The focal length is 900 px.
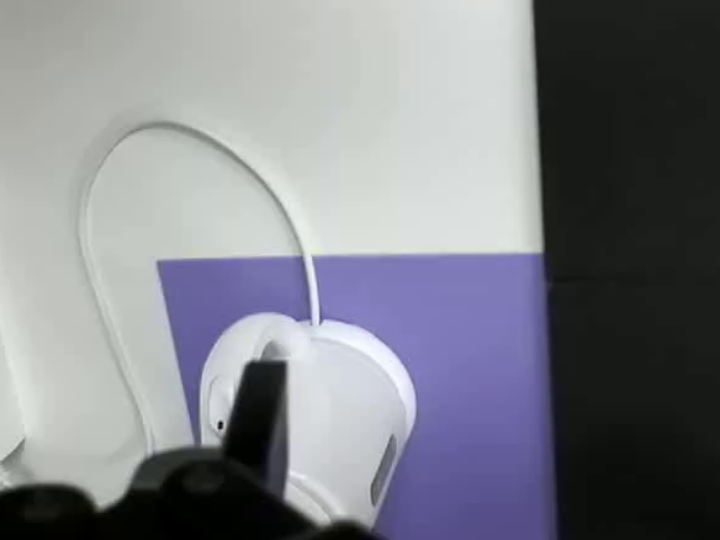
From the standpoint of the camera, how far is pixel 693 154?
1.891 ft

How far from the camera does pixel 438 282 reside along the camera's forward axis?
0.651m

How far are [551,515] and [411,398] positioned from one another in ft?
0.485

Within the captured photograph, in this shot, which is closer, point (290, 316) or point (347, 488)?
point (347, 488)

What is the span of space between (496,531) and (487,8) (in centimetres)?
40.7

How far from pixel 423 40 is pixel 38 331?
39.8 centimetres

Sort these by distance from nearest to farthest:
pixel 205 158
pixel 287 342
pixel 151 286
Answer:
pixel 287 342 → pixel 205 158 → pixel 151 286

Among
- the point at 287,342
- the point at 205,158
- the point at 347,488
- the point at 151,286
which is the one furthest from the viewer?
the point at 151,286

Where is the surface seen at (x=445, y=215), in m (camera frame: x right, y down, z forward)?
(0.060, -0.038, 0.629)

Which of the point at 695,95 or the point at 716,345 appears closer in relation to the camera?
the point at 695,95

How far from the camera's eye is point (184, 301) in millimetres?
704

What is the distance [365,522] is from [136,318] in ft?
0.885

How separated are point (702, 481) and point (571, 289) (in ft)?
0.597

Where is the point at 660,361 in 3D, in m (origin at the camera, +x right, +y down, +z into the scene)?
(0.212, 0.065, 0.635)

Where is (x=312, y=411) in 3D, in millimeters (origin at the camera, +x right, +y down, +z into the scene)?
(-32, 94, 600)

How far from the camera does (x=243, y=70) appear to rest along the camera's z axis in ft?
2.038

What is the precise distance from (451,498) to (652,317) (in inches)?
8.72

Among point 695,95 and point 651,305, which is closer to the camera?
point 695,95

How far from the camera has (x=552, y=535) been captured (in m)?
0.713

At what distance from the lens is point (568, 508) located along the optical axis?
0.699 m

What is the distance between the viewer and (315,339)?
663mm

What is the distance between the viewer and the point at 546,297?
63.6cm

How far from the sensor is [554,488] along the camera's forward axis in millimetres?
696
